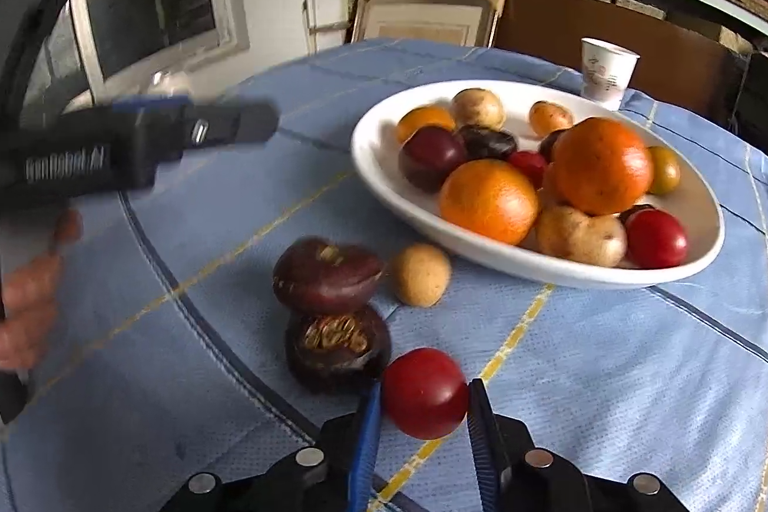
Q1. need width of the small red tomato at (424,395)
(A) 11 cm (B) 5 cm (C) 3 cm (D) 7 cm
A1. (C)

Q2. which is deeper the small tan fruit at (421,270) or the white plate
(A) the white plate (B) the small tan fruit
A2. (A)

Q3. Find the distance between the small red tomato at (424,395) and the camera.
(A) 6 cm (B) 12 cm
A3. (B)

Q4. Report the depth value at the paper cup.
(A) 19 cm (B) 33 cm (C) 11 cm (D) 56 cm
A4. (B)

